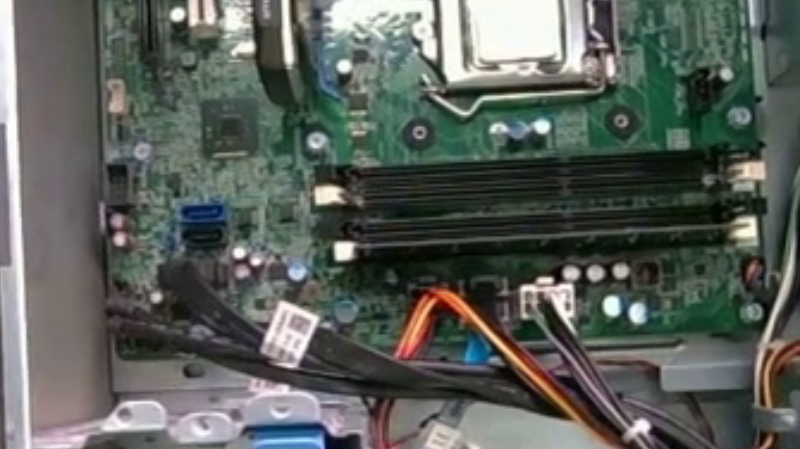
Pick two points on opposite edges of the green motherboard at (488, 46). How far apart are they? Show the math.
Actual span ≈ 24.3 cm
Edges: (103, 54), (747, 41)
Apparent span = sqrt((747 - 103)^2 + (54 - 41)^2) = 644 px
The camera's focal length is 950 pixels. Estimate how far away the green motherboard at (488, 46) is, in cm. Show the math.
Distance = focal length * actual span / apparent span = 950 * 24.3 / 644 = 35.8 cm
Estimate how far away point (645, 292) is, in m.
0.349
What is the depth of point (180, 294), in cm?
31.2
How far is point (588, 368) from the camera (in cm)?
30.0
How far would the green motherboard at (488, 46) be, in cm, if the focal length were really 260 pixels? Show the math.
Distance = focal length * actual span / apparent span = 260 * 24.3 / 644 = 9.8 cm
